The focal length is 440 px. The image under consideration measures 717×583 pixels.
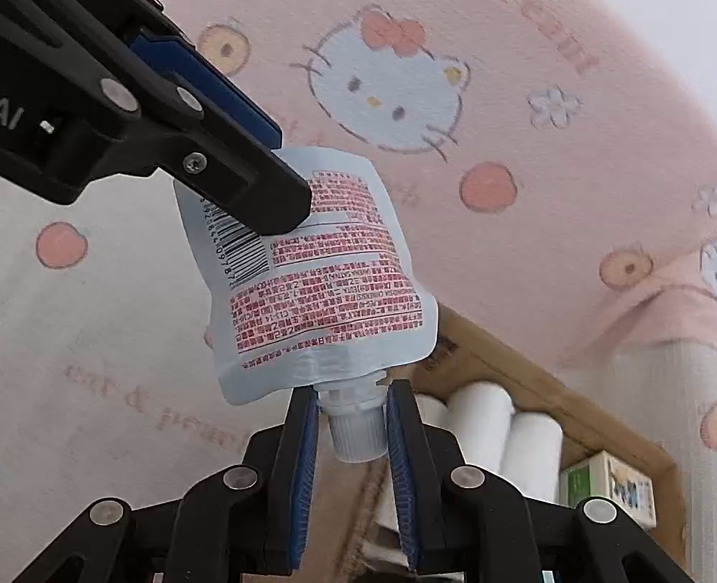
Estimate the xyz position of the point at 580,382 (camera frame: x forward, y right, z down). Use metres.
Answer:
(0.495, 0.276, 0.115)

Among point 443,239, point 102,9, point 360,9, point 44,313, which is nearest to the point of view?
point 102,9

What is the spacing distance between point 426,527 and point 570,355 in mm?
536

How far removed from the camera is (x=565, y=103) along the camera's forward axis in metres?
0.432

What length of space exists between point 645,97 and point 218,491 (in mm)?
562

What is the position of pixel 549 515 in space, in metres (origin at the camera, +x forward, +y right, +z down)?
(0.072, 0.037, 0.043)

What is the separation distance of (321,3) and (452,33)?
144mm

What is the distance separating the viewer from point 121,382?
320 mm

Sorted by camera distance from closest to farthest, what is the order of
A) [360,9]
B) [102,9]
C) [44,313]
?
1. [102,9]
2. [44,313]
3. [360,9]

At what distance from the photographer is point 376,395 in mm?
122

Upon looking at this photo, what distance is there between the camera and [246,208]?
9.9cm

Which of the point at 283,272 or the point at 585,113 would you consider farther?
the point at 585,113

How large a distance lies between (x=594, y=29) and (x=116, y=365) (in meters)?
0.581

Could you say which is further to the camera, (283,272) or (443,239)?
(443,239)

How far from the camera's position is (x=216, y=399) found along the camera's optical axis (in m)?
0.356

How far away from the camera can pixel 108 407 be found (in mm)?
303

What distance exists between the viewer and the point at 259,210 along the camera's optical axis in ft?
0.333

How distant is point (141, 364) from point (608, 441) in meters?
0.397

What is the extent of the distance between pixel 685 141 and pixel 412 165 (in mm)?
362

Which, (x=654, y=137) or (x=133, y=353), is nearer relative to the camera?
(x=133, y=353)

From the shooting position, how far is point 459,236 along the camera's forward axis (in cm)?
53.6

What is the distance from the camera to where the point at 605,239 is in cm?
50.8

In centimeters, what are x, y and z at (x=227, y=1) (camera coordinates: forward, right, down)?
(39.8, -14.5, -32.0)
